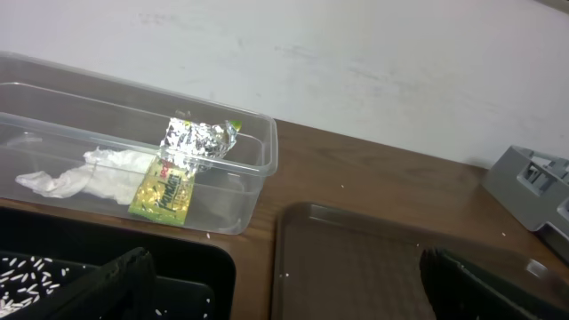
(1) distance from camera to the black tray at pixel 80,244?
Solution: That's 23.8 centimetres.
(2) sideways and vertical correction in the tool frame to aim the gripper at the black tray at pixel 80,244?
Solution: It's 17.1 centimetres to the left and 9.5 centimetres down in the gripper's frame.
